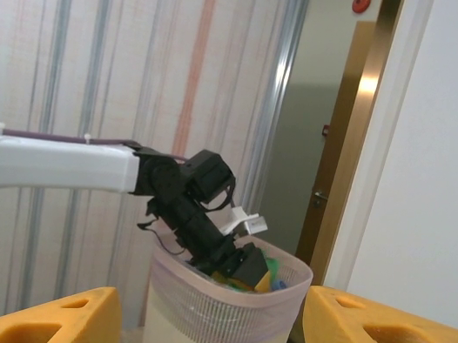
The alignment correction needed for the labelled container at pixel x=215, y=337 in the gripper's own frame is 0.1 in right and 13.7 in down.
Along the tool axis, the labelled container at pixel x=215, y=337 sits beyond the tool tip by 10.4 in.
